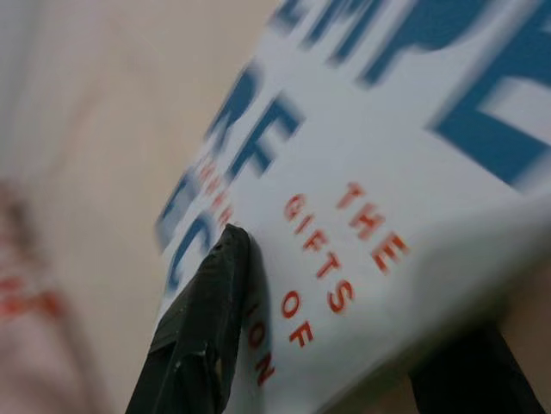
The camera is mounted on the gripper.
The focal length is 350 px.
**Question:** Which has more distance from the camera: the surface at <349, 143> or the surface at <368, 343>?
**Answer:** the surface at <349, 143>

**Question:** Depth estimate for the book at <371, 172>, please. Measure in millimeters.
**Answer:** approx. 79 mm

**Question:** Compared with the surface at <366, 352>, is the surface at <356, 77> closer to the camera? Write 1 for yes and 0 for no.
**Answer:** 0

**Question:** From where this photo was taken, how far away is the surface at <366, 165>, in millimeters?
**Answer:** approx. 81 mm

